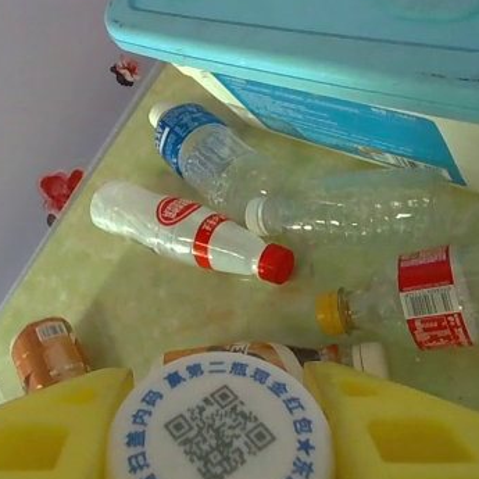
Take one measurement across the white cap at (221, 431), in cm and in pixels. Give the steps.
True size ~ 2.8 cm
Edge pixels: (110, 431), (329, 431)
Size in the image = 329 - 110 = 219 px
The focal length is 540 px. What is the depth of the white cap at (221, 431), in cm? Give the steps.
Depth = focal length * true size / size in the image = 540 * 2.8 / 219 = 6.9 cm
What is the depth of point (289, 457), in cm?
6.5
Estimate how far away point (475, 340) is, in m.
0.314
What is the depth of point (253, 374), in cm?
7.6
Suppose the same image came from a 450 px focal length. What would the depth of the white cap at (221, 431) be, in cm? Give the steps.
Depth = focal length * true size / size in the image = 450 * 2.8 / 219 = 5.8 cm
